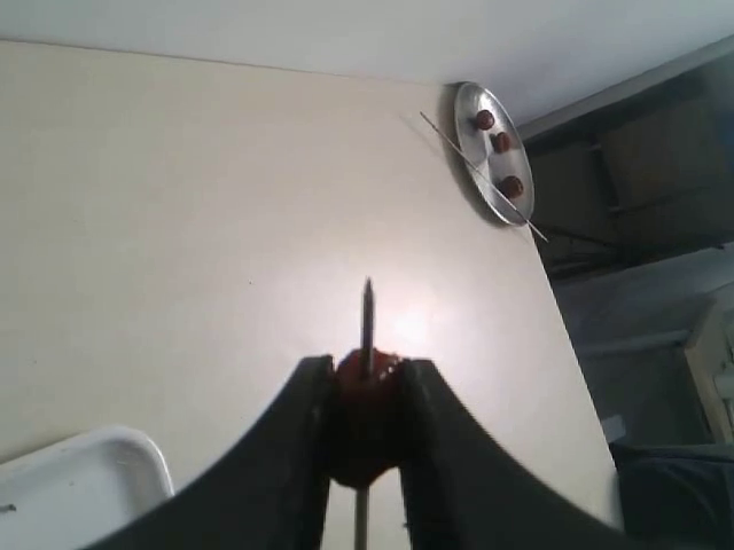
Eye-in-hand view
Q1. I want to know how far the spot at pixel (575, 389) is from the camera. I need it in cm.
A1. 76.9 cm from the camera.

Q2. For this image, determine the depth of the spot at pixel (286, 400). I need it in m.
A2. Close to 0.095 m.

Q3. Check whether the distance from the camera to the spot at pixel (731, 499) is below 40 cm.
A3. No.

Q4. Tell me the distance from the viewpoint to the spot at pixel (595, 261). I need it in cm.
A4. Maybe 234.5 cm.

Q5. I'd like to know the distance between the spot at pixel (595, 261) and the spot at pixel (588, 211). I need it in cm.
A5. I get 102.5 cm.

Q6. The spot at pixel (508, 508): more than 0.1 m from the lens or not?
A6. No.

